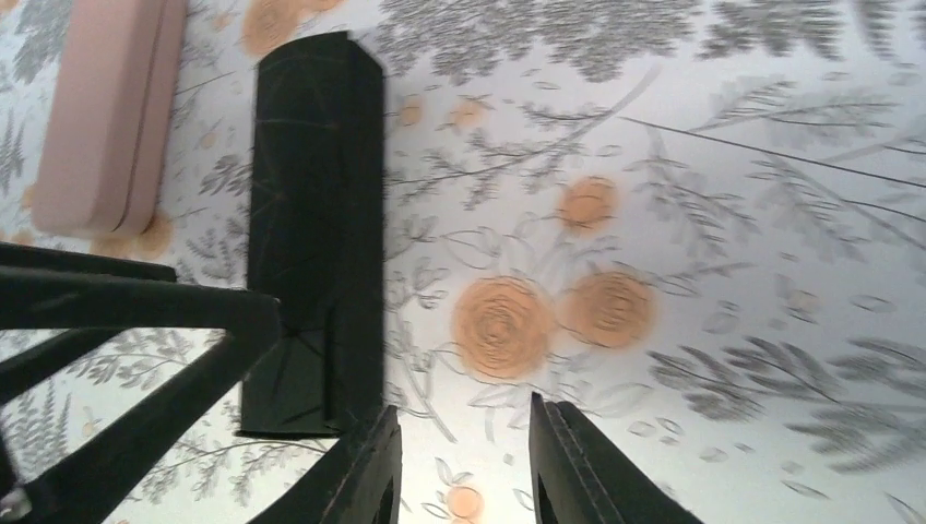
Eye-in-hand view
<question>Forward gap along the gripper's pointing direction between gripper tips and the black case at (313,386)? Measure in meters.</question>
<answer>0.061 m along the approach axis.</answer>
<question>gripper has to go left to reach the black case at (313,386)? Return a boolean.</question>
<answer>true</answer>
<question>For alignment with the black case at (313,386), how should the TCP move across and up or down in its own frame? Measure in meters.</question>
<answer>It's 0.058 m left and 0.041 m down in the gripper's frame.</answer>
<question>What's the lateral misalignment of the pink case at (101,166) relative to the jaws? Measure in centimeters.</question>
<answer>20.3 cm left, roughly.</answer>
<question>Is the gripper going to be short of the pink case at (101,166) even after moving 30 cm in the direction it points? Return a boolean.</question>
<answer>false</answer>
